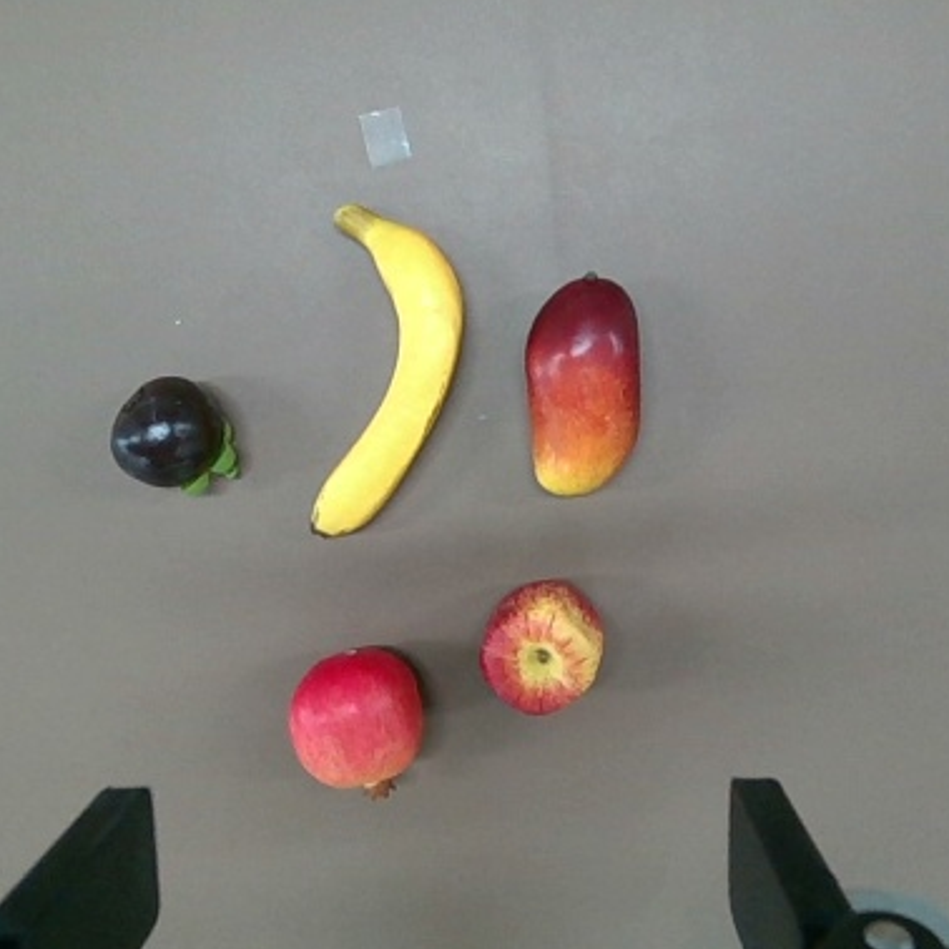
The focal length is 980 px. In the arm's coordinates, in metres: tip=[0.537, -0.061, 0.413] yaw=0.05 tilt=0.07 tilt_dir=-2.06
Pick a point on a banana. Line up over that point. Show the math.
Banana: pixel (420, 282)
Spot straight below the gripper: (516, 441)
Gap right in the image ≈ -0.049 m
Gap up in the image ≈ 0.094 m
Image right, in the arm's axes = (cos(yaw), sin(yaw)) = (cos(0.05), sin(0.05)) = (0.999, 0.050)
Image up, in the arm's axes = (-sin(yaw), cos(yaw)) = (-0.050, 0.999)
Move = gap right × image right + gap up × image up = -0.049 × (0.999, 0.050) + 0.094 × (-0.050, 0.999) = (-0.054, 0.091) m
Goal = tip + move = (0.537, -0.061) + (-0.054, 0.091) = (0.483, 0.030) m
Length of the move = √((-0.054)² + 0.091²) = 0.106 m
Lined up before the move (within 0.02 m)? 0.106 ≥ 0.02, so no
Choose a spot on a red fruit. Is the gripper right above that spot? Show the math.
Red fruit: pixel (355, 704)
Spot straight below the gripper: (516, 441)
Gap right in the image ≈ -0.090 m
Gap up in the image ≈ -0.138 m
Image right, in the arm's axes = (cos(yaw), sin(yaw)) = (cos(0.05), sin(0.05)) = (0.999, 0.050)
Image up, in the arm's axes = (-sin(yaw), cos(yaw)) = (-0.050, 0.999)
Move = gap right × image right + gap up × image up = -0.090 × (0.999, 0.050) + (-0.138) × (-0.050, 0.999) = (-0.083, -0.142) m
Goal = tip + move = (0.537, -0.061) + (-0.083, -0.142) = (0.454, -0.203) m
Length of the move = √((-0.083)² + (-0.142)²) = 0.164 m
Lined up (within 0.02 m)? 0.164 ≥ 0.02, so no
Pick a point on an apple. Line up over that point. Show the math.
Apple: pixel (543, 628)
Spot straight below the gripper: (516, 441)
Gap right in the image ≈ 0.015 m
Gap up in the image ≈ -0.097 m
Image right, in the arm's axes = (cos(yaw), sin(yaw)) = (cos(0.05), sin(0.05)) = (0.999, 0.050)
Image up, in the arm's axes = (-sin(yaw), cos(yaw)) = (-0.050, 0.999)
Move = gap right × image right + gap up × image up = 0.015 × (0.999, 0.050) + (-0.097) × (-0.050, 0.999) = (0.020, -0.096) m
Goal = tip + move = (0.537, -0.061) + (0.020, -0.096) = (0.557, -0.157) m
Length of the move = √(0.020² + (-0.096)²) = 0.098 m
Lined up before the move (within 0.02 m)? 0.098 ≥ 0.02, so no
